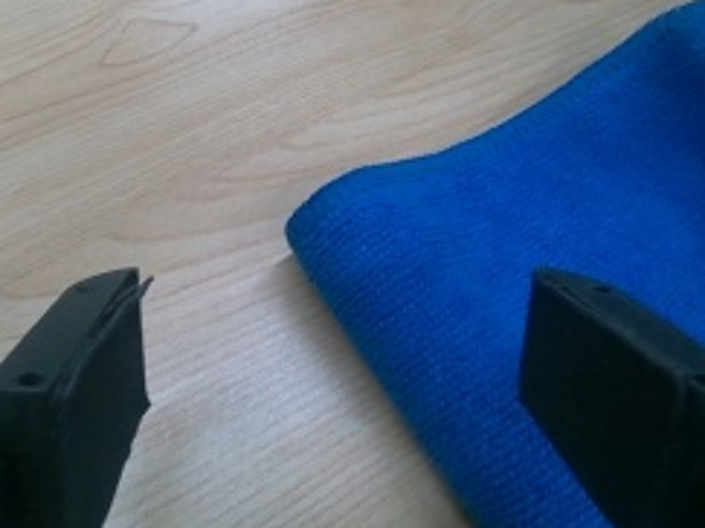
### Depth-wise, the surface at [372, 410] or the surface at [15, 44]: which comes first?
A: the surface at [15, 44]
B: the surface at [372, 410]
B

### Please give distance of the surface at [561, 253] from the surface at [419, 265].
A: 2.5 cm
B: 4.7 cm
B

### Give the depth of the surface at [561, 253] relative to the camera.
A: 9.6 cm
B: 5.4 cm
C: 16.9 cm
C

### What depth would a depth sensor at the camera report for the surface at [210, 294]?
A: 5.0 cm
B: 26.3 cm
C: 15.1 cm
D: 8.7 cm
C

